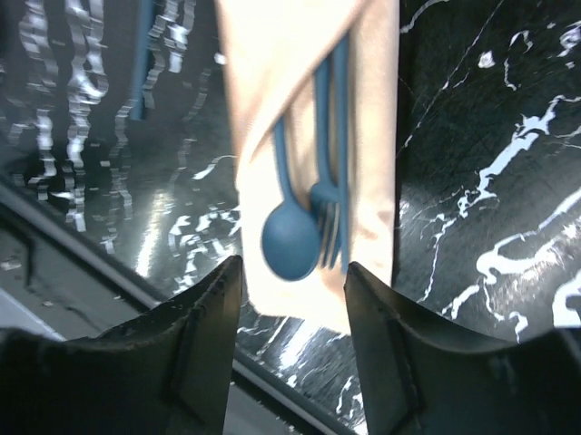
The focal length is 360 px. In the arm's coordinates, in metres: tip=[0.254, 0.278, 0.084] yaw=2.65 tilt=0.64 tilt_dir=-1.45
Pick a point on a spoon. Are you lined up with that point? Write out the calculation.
Spoon: pixel (291, 239)
Where the gripper would land if lowered vertically: (331, 222)
Offset right in the image ~ -0.020 m
Offset up in the image ~ -0.010 m
Image right, in the arm's axes = (cos(yaw), sin(yaw)) = (cos(2.65), sin(2.65)) = (-0.882, 0.472)
Image up, in the arm's axes = (-sin(yaw), cos(yaw)) = (-0.472, -0.882)
Move = offset right * image right + offset up * image up = -0.020 * (-0.882, 0.472) + (-0.010) * (-0.472, -0.882) = (0.022, -0.001) m
Target = tip + move = (0.254, 0.278) + (0.022, -0.001) = (0.276, 0.277) m
Length of the move = sqrt(0.022**2 + (-0.001)**2) = 0.022 m
Lined up (within 0.02 m)? 0.022 >= 0.02, so no
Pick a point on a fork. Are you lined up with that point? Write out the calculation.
Fork: pixel (328, 195)
Where the gripper would land if lowered vertically: (331, 222)
Offset right in the image ~ -0.003 m
Offset up in the image ~ 0.016 m
Image right, in the arm's axes = (cos(yaw), sin(yaw)) = (cos(2.65), sin(2.65)) = (-0.882, 0.472)
Image up, in the arm's axes = (-sin(yaw), cos(yaw)) = (-0.472, -0.882)
Move = offset right * image right + offset up * image up = -0.003 * (-0.882, 0.472) + 0.016 * (-0.472, -0.882) = (-0.005, -0.016) m
Target = tip + move = (0.254, 0.278) + (-0.005, -0.016) = (0.249, 0.262) m
Length of the move = sqrt((-0.005)**2 + (-0.016)**2) = 0.017 m
Lined up (within 0.02 m)? 0.017 < 0.02, so yes
